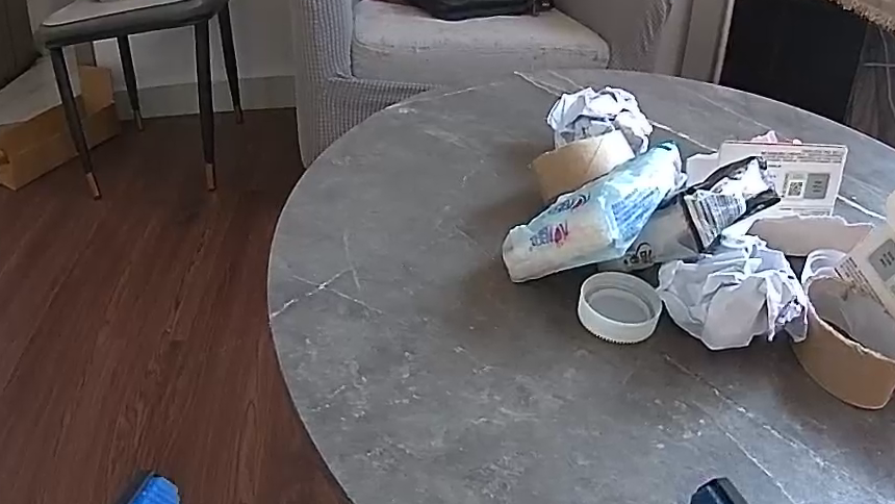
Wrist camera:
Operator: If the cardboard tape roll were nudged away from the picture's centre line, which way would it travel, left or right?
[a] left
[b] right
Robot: [b] right
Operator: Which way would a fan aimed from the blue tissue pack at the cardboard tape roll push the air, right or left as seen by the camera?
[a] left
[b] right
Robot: [b] right
